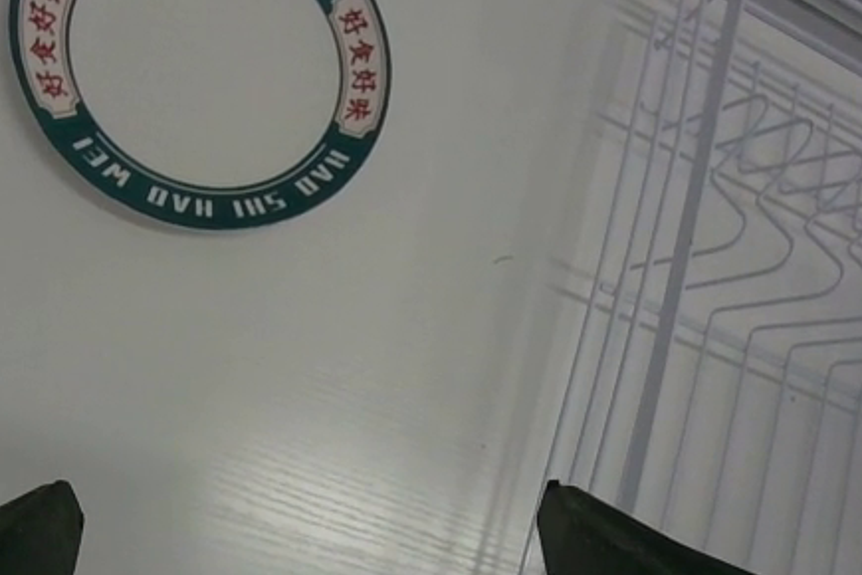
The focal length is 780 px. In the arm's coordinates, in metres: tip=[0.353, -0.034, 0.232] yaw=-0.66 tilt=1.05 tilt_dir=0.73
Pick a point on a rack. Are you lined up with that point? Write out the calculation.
Rack: at (765, 385)
Going straight down, the gripper lands at: (177, 514)
Error right in the picture ≈ 0.347 m
Error up in the picture ≈ 0.076 m
Picture right, in the arm's axes = (cos(yaw), sin(yaw)) = (cos(-0.66), sin(-0.66)) = (0.790, -0.613)
Picture up, in the arm's axes = (-sin(yaw), cos(yaw)) = (0.613, 0.790)
Move = error right × picture right + error up × picture up = 0.347 × (0.790, -0.613) + 0.076 × (0.613, 0.790) = (0.321, -0.153) m
Goal = tip + move = (0.353, -0.034) + (0.321, -0.153) = (0.674, -0.187) m
Length of the move = √(0.321² + (-0.153)²) = 0.356 m
Lined up (within 0.02 m)? 0.356 ≥ 0.02, so no
